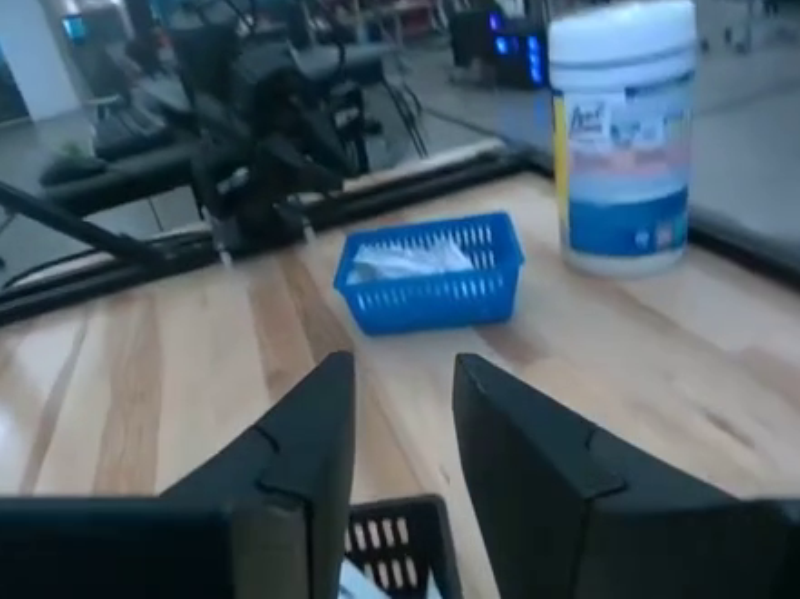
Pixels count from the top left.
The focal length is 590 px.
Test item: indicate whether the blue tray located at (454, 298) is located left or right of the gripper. Right.
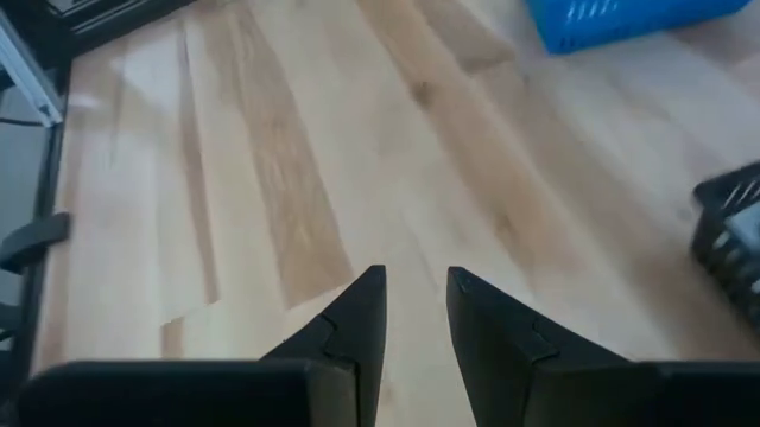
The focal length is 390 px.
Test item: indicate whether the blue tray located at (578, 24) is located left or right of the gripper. Right.
